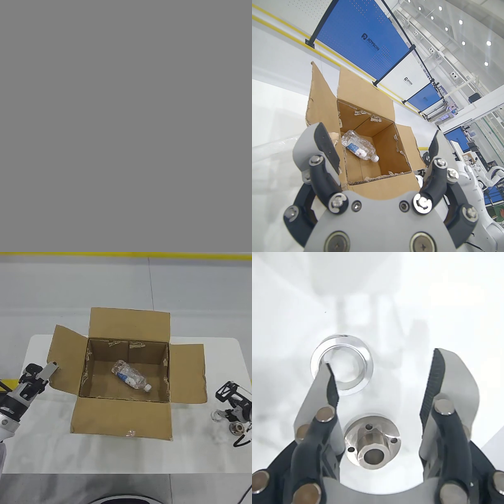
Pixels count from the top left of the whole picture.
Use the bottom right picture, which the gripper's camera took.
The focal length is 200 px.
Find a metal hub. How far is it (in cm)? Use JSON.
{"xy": [371, 443], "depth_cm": 17.1}
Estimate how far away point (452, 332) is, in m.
0.173
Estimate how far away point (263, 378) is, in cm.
16.1
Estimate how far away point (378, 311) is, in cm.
15.9
